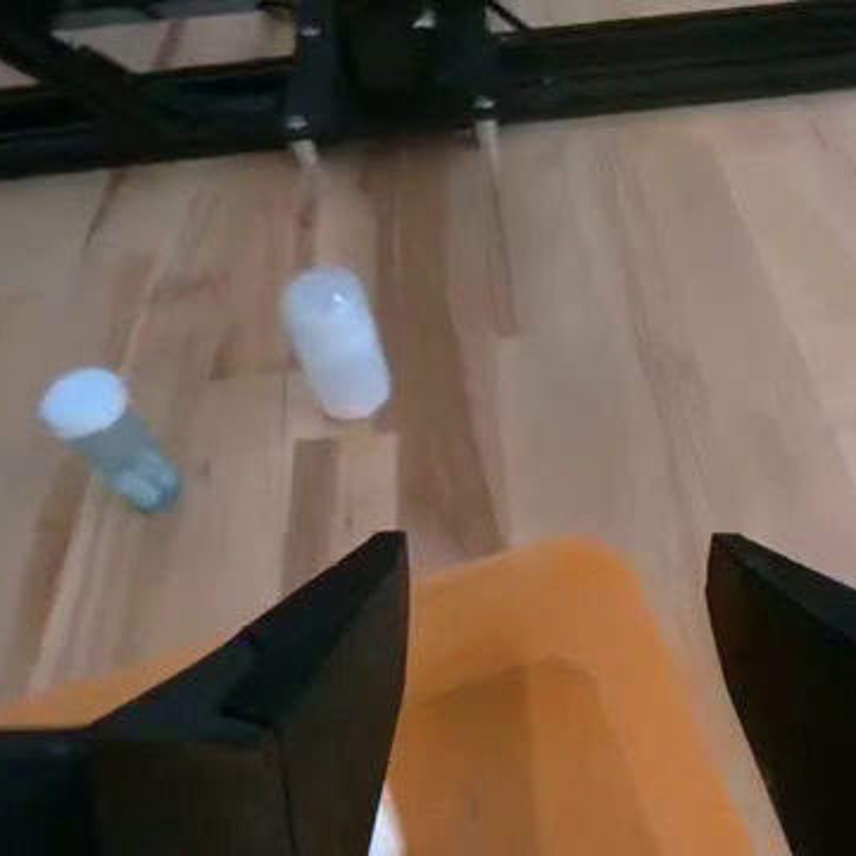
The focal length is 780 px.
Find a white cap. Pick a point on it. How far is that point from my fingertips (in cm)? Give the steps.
Where the fingertips would meet: pixel (573, 564), depth ~ 10.9 cm
White cap: pixel (84, 405), depth ~ 27.0 cm
Ahead = object depth - fingertip depth = 27.0 - 10.9 = 16.1 cm
Right of the fingertips ~ -15.5 cm
Down from the fingertips ~ -2.8 cm
Straight-line distance = sqrt(ahead**2 + right**2 + down**2) = sqrt(16.1**2 + (-15.5)**2 + (-2.8)**2) = 22.5 cm
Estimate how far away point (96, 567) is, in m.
0.299
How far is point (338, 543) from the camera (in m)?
0.298
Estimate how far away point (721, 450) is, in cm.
31.2
